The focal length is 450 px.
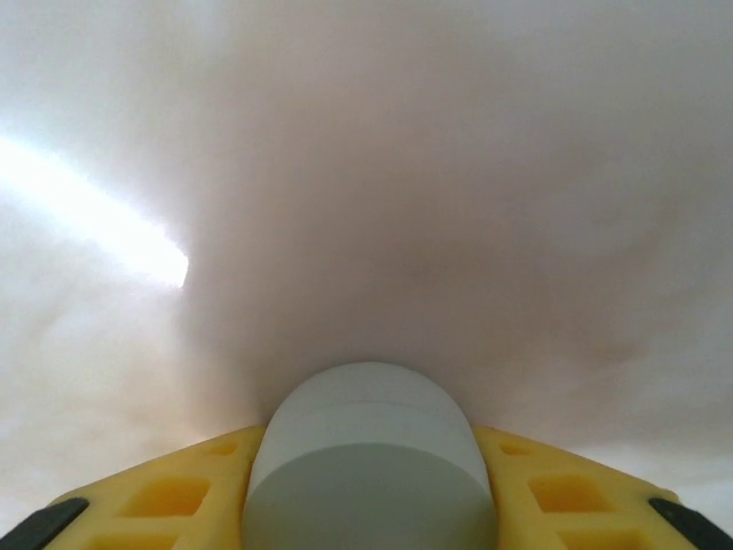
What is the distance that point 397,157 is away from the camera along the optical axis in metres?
0.064

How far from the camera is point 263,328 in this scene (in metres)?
0.079

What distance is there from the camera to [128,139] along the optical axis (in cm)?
6.2

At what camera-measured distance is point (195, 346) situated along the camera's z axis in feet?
0.266

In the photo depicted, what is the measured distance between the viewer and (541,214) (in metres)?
0.068

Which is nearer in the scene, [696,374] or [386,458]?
[386,458]

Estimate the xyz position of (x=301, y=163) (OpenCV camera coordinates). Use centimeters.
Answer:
(-0.9, -1.7, 6.4)

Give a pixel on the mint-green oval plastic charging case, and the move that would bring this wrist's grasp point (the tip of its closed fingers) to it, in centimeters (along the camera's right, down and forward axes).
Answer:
(367, 460), offset (-0.1, -1.1, -3.2)

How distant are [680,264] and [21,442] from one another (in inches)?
5.16

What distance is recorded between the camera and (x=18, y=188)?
0.216 feet

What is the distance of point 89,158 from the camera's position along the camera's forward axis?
64 millimetres

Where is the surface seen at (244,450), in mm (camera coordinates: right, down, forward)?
(-22, 30, 79)

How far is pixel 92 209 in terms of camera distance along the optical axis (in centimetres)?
6.8

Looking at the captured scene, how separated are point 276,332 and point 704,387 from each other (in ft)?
0.273

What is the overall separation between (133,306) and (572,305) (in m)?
0.075

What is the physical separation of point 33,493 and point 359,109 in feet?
0.369
